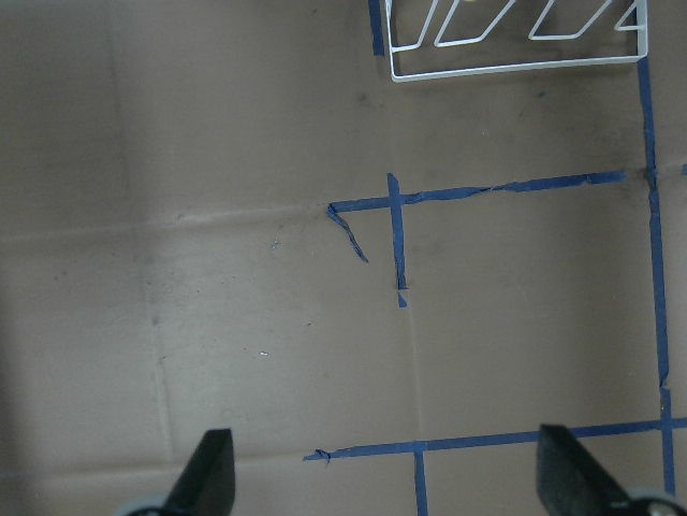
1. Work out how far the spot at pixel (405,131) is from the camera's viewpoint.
About 467 mm
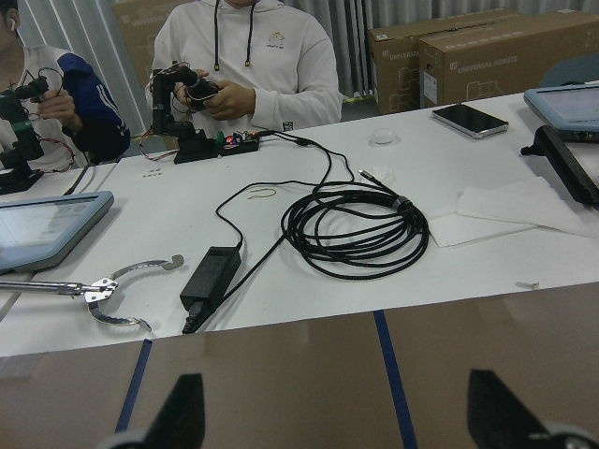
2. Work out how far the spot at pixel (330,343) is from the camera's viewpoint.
About 409 mm
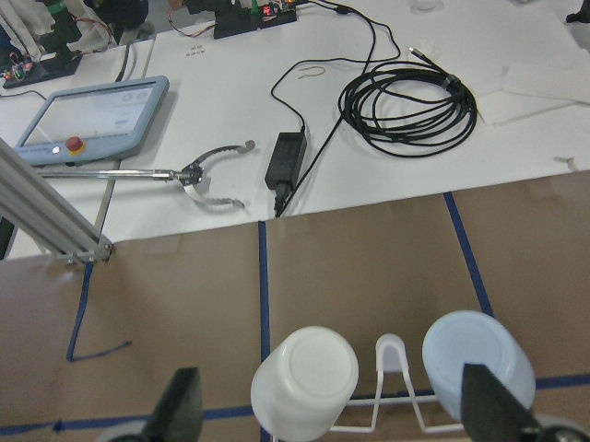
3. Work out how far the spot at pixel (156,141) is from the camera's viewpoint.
About 823 mm
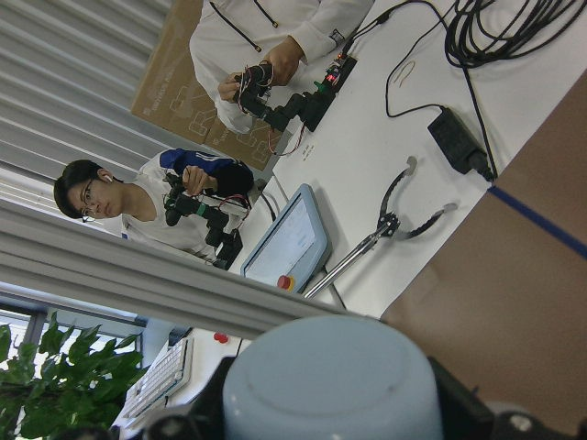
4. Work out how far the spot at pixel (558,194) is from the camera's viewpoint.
About 430 mm
